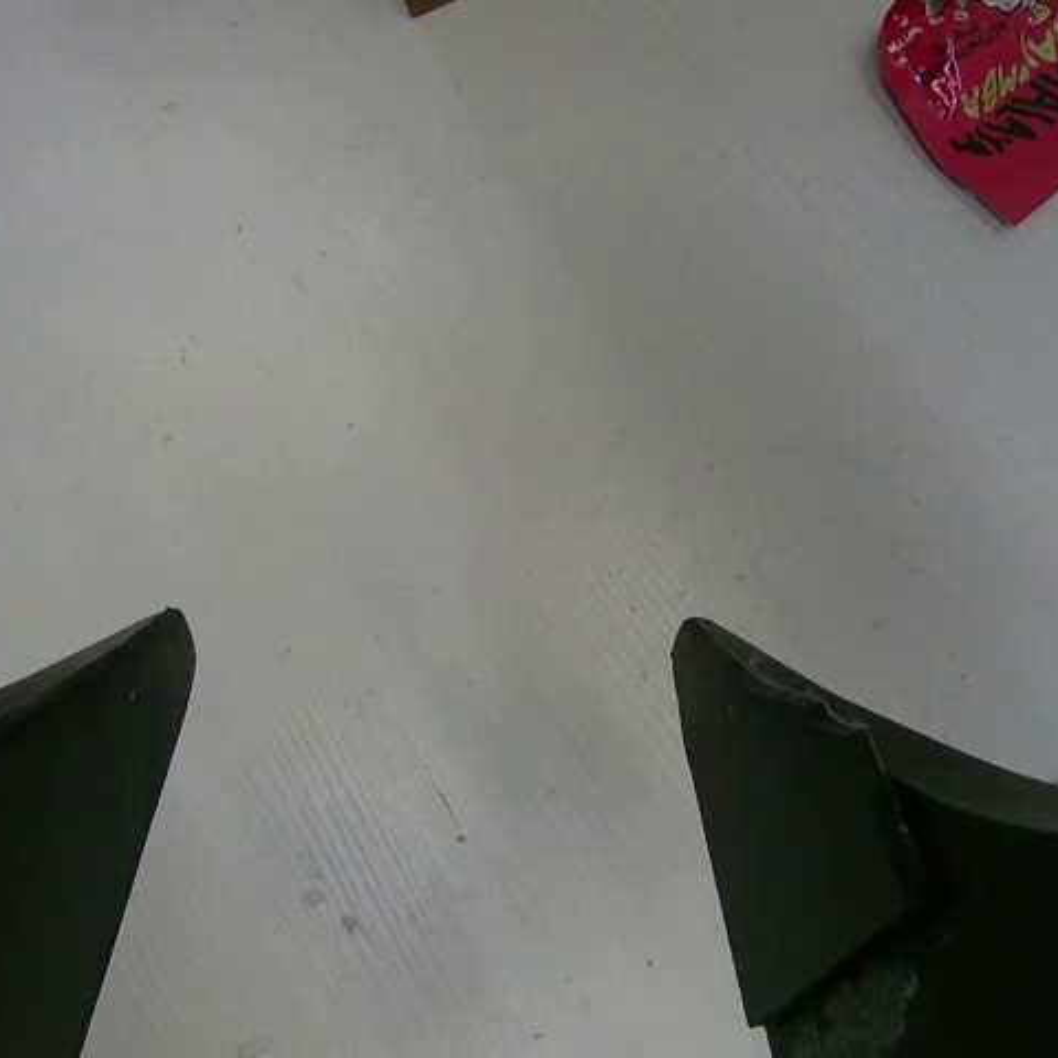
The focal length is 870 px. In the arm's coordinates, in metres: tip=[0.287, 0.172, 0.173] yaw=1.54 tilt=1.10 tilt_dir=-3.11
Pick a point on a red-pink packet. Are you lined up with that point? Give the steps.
Red-pink packet: pixel (1012, 89)
Spot straight below the gripper: (497, 684)
Error right in the picture ~ 0.188 m
Error up in the picture ~ 0.213 m
Picture right, in the arm's axes = (cos(yaw), sin(yaw)) = (cos(1.54), sin(1.54)) = (0.031, 1.000)
Picture up, in the arm's axes = (-sin(yaw), cos(yaw)) = (-1.000, 0.031)
Move = error right * picture right + error up * picture up = 0.188 * (0.031, 1.000) + 0.213 * (-1.000, 0.031) = (-0.207, 0.195) m
Goal = tip + move = (0.287, 0.172) + (-0.207, 0.195) = (0.080, 0.367) m
Distance to move = sqrt((-0.207)**2 + 0.195**2) = 0.284 m
Lined up (within 0.02 m)? 0.284 >= 0.02, so no
